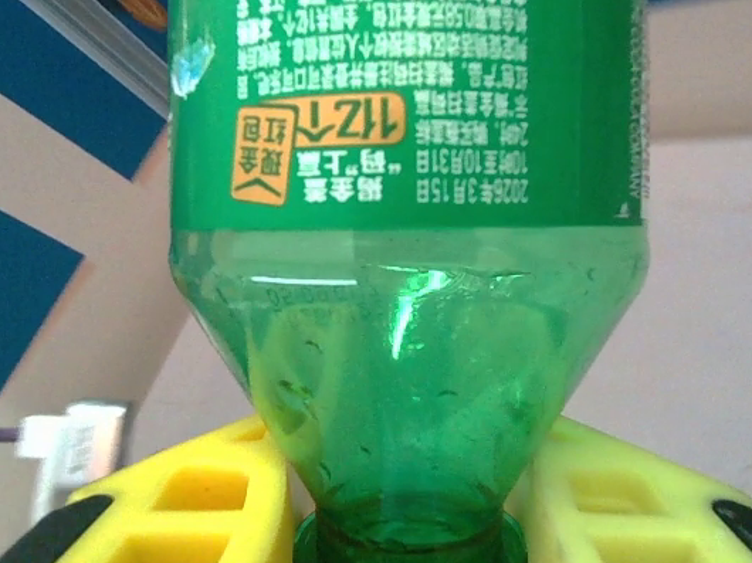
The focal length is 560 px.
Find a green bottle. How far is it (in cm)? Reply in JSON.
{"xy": [410, 253], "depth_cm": 5.6}
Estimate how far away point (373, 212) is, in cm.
5.6
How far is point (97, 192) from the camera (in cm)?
67.2
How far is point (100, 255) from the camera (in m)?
0.677
